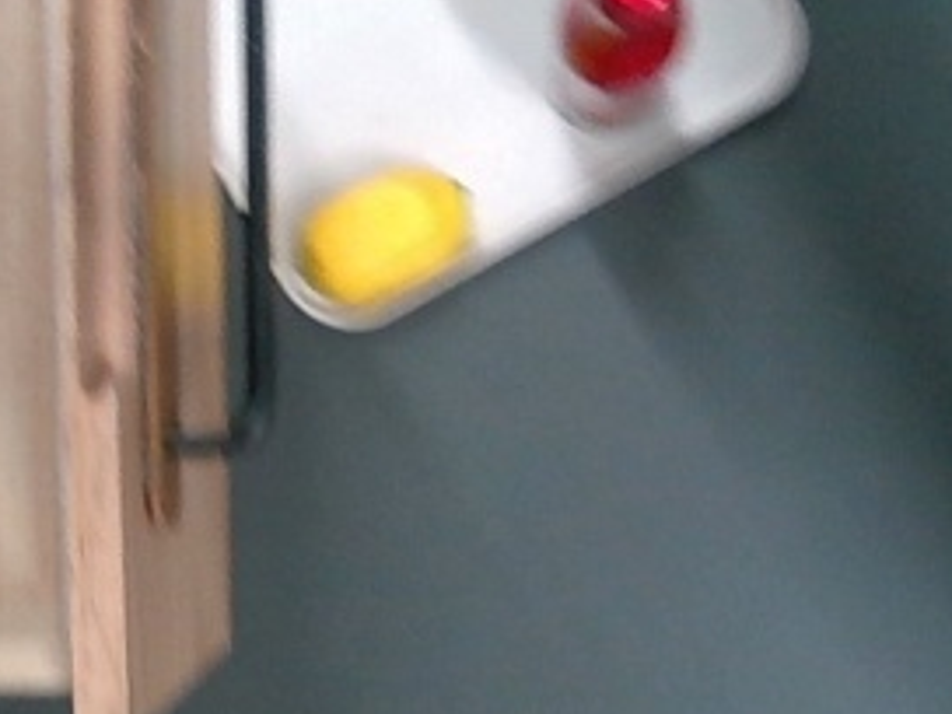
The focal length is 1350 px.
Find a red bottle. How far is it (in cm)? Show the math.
Pixel: (628, 5)
Opposite edges: (561, 26), (684, 26)
Size in the image = 684 - 561 = 123 px
Actual size ≈ 4.8 cm
Distance = focal length · actual size / size in the image = 1350 · 4.8 / 123 = 52.7 cm
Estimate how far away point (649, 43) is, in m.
0.525
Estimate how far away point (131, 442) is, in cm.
32.2
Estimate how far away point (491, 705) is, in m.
0.653
